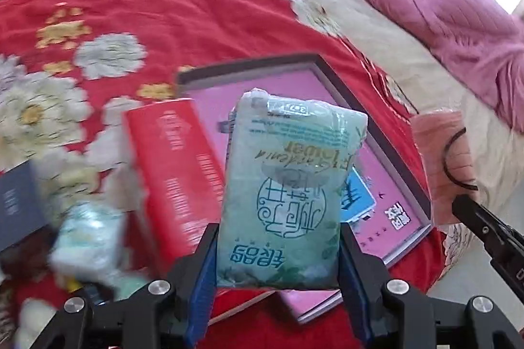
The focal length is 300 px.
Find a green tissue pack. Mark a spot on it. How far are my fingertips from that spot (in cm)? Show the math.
Where the fingertips would meet: at (279, 231), depth ≈ 13.1 cm
Green tissue pack: at (290, 189), depth ≈ 10.3 cm
Ahead = object depth - fingertip depth = 10.3 - 13.1 = -2.8 cm
Right of the fingertips ≈ 0.4 cm
Down from the fingertips ≈ -2.3 cm
Straight-line distance = sqrt(ahead^2 + right^2 + down^2) = sqrt((-2.8)^2 + 0.4^2 + (-2.3)^2) = 3.6 cm
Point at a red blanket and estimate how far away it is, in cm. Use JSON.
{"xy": [139, 10], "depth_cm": 42.0}
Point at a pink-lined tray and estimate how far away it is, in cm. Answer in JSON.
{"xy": [317, 68], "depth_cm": 44.1}
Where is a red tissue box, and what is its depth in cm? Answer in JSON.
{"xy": [177, 174], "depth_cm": 20.8}
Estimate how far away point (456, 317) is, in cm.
6.3
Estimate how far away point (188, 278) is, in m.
0.083
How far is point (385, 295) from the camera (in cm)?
7.3
